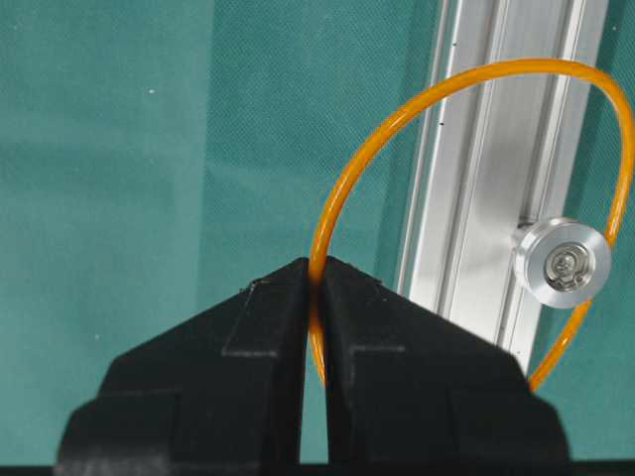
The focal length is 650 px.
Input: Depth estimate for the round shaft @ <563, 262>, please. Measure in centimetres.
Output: 24.5 cm.
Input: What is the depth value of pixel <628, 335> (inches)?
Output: 12.9 in.
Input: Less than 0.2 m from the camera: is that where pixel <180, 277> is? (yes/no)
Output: No.
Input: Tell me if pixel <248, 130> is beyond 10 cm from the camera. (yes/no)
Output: Yes.
